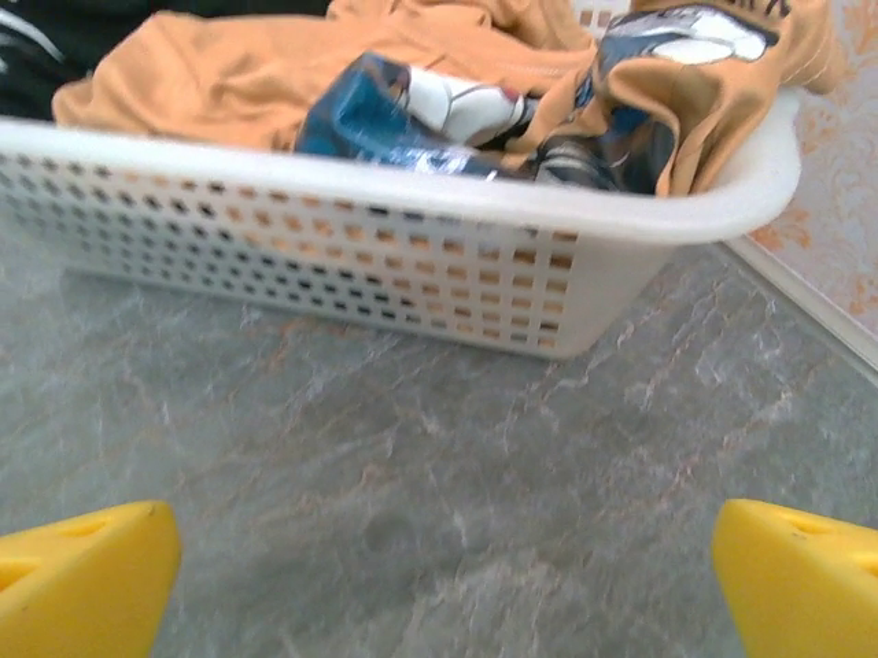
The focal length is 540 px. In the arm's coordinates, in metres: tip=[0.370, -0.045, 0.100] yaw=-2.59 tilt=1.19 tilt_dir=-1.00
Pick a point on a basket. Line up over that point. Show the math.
Basket: pixel (413, 262)
Going straight down, the gripper lands at: (462, 638)
Offset right in the image ≈ -0.012 m
Offset up in the image ≈ 0.093 m
Image right, in the arm's axes = (cos(yaw), sin(yaw)) = (cos(-2.59), sin(-2.59)) = (-0.852, -0.524)
Image up, in the arm's axes = (-sin(yaw), cos(yaw)) = (0.524, -0.852)
Move = offset right × image right + offset up × image up = -0.012 × (-0.852, -0.524) + 0.093 × (0.524, -0.852) = (0.059, -0.073) m
Goal = tip + move = (0.370, -0.045) + (0.059, -0.073) = (0.429, -0.118) m
Distance to move = √(0.059² + (-0.073)²) = 0.094 m
Lined up to begin with (within 0.02 m)? 0.094 ≥ 0.02, so no
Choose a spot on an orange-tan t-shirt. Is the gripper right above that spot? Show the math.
Orange-tan t-shirt: pixel (248, 76)
Going straight down, the gripper lands at: (462, 638)
Offset right in the image ≈ -0.074 m
Offset up in the image ≈ 0.169 m
Image right, in the arm's axes = (cos(yaw), sin(yaw)) = (cos(-2.59), sin(-2.59)) = (-0.852, -0.524)
Image up, in the arm's axes = (-sin(yaw), cos(yaw)) = (0.524, -0.852)
Move = offset right × image right + offset up × image up = -0.074 × (-0.852, -0.524) + 0.169 × (0.524, -0.852) = (0.152, -0.105) m
Goal = tip + move = (0.370, -0.045) + (0.152, -0.105) = (0.522, -0.150) m
Distance to move = √(0.152² + (-0.105)²) = 0.185 m
Lined up (within 0.02 m)? 0.185 ≥ 0.02, so no
